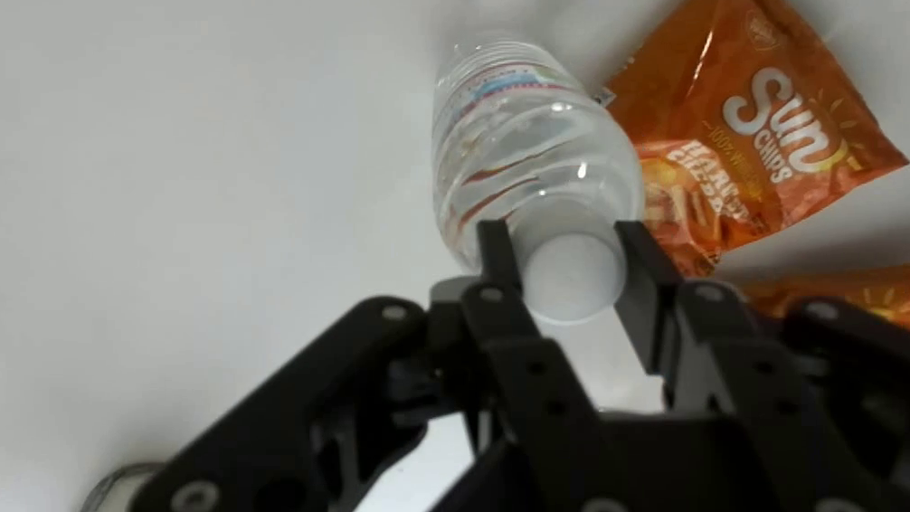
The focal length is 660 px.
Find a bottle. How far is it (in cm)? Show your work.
Position in the image: (526, 134)
Opposite edges: (431, 180), (641, 180)
Size in pixels = 641 − 431 = 210 px
Actual size ≈ 6.3 cm
Depth = focal length × actual size ÷ size in pixels = 660 × 6.3 ÷ 210 = 19.8 cm
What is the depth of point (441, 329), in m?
0.12
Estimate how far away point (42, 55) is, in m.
0.34
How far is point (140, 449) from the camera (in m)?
0.44
